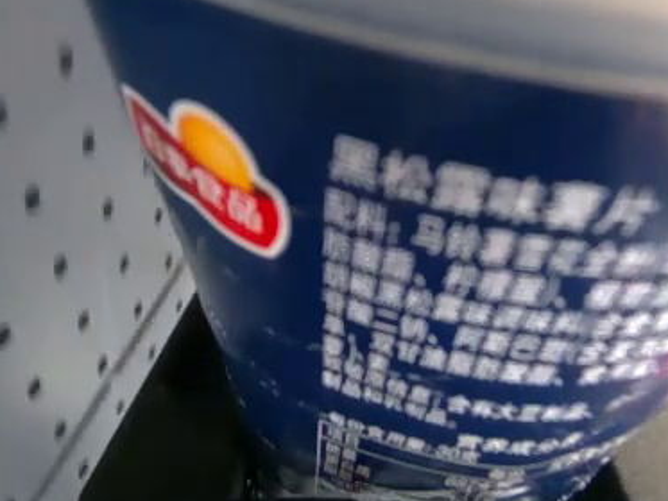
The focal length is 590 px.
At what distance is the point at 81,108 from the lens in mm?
159

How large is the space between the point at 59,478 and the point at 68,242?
3.23 inches

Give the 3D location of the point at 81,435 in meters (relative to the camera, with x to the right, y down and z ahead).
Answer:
(-0.087, 0.064, 0.199)

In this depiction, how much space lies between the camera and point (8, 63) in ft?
0.42

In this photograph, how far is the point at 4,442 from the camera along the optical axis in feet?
0.52

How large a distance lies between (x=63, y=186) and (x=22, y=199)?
1.6 centimetres

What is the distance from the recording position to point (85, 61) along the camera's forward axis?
0.16m

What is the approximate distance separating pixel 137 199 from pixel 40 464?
3.51 inches

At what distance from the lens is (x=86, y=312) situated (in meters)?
0.19

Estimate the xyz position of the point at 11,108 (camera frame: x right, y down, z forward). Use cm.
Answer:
(-7.4, -3.3, 13.4)

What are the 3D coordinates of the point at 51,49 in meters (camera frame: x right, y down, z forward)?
(-0.069, -0.049, 0.141)

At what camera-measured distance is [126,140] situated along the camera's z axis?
0.608 ft

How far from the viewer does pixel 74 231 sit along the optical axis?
0.17m

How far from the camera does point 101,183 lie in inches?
7.00

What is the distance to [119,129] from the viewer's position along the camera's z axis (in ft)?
0.59
